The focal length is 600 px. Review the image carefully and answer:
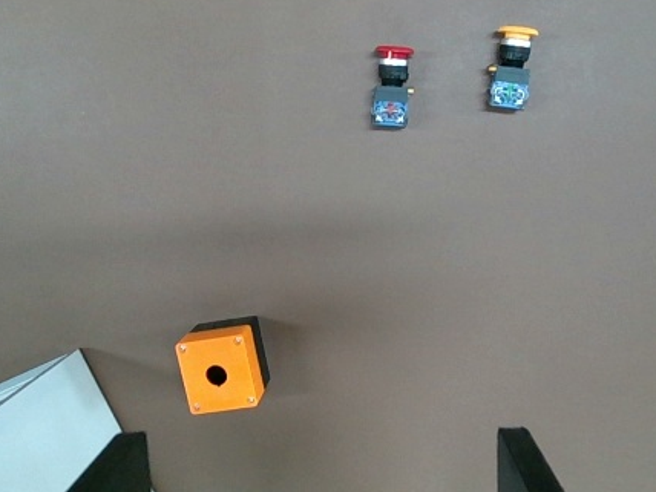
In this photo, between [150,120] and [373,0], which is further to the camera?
[150,120]

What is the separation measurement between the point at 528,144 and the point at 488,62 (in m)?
0.092

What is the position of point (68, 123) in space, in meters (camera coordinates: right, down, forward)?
(-0.276, -0.131, 0.642)

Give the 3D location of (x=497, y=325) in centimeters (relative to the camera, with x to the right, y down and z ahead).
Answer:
(18.1, 8.5, 62.7)

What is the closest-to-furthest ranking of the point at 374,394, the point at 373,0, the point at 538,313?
the point at 373,0
the point at 538,313
the point at 374,394

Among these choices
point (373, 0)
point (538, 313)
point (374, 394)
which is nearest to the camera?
point (373, 0)

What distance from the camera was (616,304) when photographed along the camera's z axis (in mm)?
606

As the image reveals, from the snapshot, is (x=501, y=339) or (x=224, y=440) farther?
(x=224, y=440)

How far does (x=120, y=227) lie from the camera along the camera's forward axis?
658mm

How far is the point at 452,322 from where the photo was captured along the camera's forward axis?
0.633 m

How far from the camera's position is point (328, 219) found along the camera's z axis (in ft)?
2.059

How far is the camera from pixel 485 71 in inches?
22.70

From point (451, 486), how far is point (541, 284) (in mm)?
254

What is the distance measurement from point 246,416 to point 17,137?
1.295 feet

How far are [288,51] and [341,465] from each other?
0.458 meters

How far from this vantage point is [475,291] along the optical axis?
2.043 feet

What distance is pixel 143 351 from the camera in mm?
683

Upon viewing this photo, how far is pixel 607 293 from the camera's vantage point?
60.5 cm

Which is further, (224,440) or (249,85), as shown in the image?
(224,440)

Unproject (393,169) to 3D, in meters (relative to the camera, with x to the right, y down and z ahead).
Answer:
(0.068, -0.079, 0.608)

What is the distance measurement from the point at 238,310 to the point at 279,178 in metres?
0.153

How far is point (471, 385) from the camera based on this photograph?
2.114ft

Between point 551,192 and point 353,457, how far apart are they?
0.366 m
